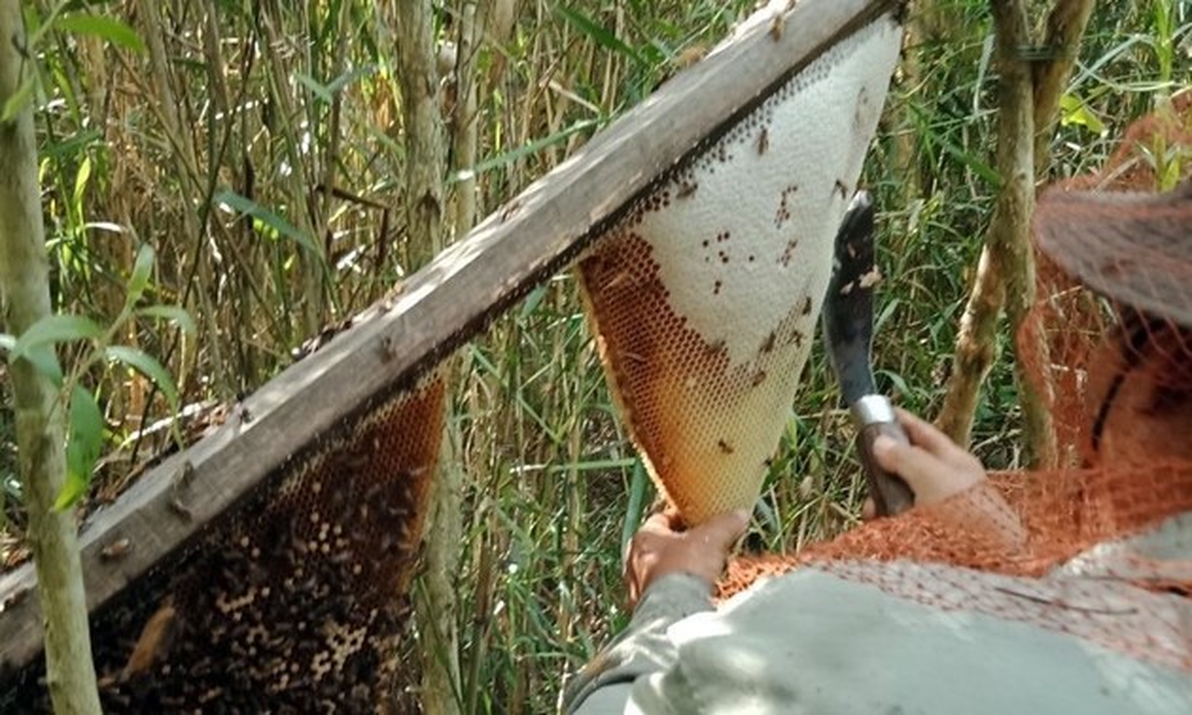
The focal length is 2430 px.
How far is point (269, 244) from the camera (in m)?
2.373
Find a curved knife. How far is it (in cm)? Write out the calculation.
Location: (858, 350)
Edge pixels: (854, 195), (880, 513)
Size in pixels = sqrt((880 - 854)**2 + (513 - 195)**2) = 319 px
True size ~ 28.6 cm
Distance = focal length * true size / size in pixels = 2430 * 28.6 / 319 = 217.9 cm
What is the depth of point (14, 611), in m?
1.798
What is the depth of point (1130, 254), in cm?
177.1
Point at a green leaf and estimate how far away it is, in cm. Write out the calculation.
Location: (80, 447)
Edge pixels: (69, 507), (89, 392)
Size in pixels = sqrt((89 - 69)**2 + (507 - 392)**2) = 117 px
True size ~ 7.6 cm
Distance = focal length * true size / size in pixels = 2430 * 7.6 / 117 = 157.8 cm
